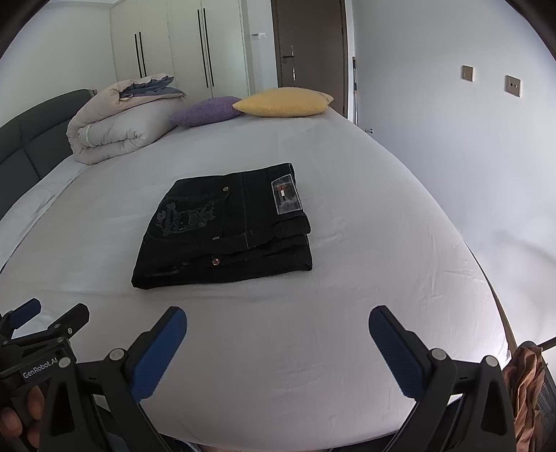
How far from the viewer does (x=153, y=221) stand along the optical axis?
0.329m

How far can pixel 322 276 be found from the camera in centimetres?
25.7

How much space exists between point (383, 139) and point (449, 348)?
2278 mm

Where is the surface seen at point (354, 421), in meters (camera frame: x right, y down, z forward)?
(0.065, 0.162, 0.124)

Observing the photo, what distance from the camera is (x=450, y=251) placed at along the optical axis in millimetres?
249

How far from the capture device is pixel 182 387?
0.159 m

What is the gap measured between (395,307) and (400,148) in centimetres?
194.2

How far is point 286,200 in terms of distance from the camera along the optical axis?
13.15 inches

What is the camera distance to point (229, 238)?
0.285 meters

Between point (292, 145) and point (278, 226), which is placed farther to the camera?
point (292, 145)

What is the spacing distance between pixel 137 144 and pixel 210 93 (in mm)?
1714

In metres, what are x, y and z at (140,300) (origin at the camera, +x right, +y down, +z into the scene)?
(-0.185, 0.097, 0.246)

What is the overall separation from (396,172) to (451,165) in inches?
42.07

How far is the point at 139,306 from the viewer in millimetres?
238

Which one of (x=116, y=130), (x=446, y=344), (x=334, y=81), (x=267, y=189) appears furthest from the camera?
(x=334, y=81)

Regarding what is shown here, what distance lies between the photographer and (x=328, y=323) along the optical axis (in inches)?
8.16

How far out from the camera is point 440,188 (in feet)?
3.956

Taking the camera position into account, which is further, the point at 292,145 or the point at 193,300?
the point at 292,145

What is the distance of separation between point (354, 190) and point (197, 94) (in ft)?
8.400

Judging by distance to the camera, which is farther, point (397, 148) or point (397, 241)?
point (397, 148)

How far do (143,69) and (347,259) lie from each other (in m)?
3.002

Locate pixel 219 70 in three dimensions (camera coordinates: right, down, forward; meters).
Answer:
(-0.667, -1.814, 2.059)

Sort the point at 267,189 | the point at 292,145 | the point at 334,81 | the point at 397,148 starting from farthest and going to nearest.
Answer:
1. the point at 334,81
2. the point at 397,148
3. the point at 292,145
4. the point at 267,189
